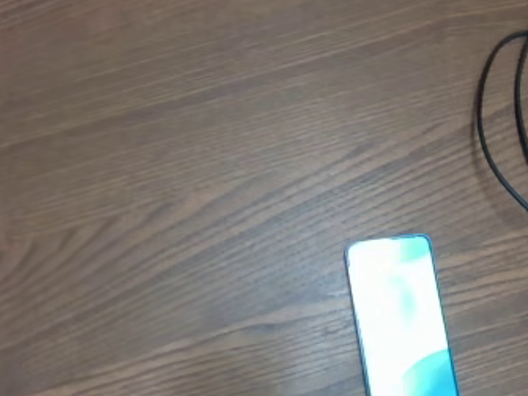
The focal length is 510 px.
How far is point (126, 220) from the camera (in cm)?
44.0
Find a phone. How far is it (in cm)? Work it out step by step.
Position in the image: (410, 377)
Opposite edges: (359, 338), (443, 324)
Size in the image = √((443 − 359)² + (338 − 324)²) = 85 px
Real size ≈ 7.3 cm
Depth = focal length × real size ÷ size in the image = 510 × 7.3 ÷ 85 = 43.8 cm
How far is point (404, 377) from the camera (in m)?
0.427
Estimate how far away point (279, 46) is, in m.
0.482
